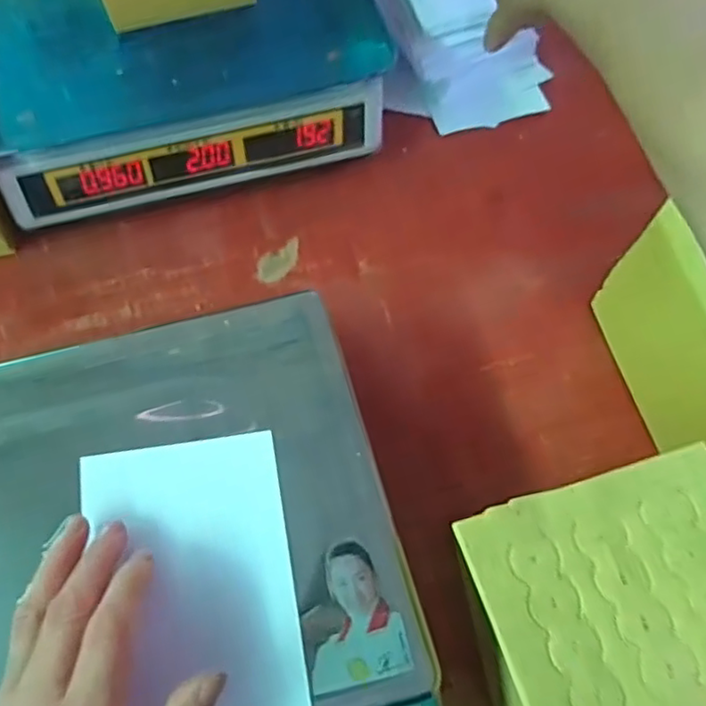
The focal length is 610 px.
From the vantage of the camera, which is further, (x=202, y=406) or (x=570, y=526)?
(x=202, y=406)

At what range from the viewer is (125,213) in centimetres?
50.7

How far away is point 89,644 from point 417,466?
0.869ft

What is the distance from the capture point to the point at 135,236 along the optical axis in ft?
1.647

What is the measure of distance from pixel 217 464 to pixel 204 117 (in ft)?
0.898

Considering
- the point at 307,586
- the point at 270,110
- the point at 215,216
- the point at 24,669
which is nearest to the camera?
the point at 24,669

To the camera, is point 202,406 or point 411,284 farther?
point 411,284

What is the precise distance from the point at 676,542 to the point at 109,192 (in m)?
0.432

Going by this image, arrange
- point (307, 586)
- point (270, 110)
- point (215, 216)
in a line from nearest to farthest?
point (307, 586), point (270, 110), point (215, 216)

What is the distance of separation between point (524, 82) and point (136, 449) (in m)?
0.483

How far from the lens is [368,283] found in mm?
511

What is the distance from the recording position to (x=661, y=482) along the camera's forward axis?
30.0cm

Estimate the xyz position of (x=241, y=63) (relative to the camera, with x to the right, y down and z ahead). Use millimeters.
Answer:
(-88, -226, 458)

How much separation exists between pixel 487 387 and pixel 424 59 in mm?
289

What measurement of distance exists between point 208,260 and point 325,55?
188mm

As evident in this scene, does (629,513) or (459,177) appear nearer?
(629,513)

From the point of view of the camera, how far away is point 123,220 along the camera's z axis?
1.655ft

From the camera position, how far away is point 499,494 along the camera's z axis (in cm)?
46.9

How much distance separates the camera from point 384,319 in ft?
1.650

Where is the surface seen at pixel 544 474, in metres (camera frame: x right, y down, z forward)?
(0.134, 0.086, 0.473)

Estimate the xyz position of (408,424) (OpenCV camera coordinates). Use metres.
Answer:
(0.039, 0.053, 0.478)

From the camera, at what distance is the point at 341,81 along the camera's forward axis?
1.505 feet

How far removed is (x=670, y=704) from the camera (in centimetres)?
27.7
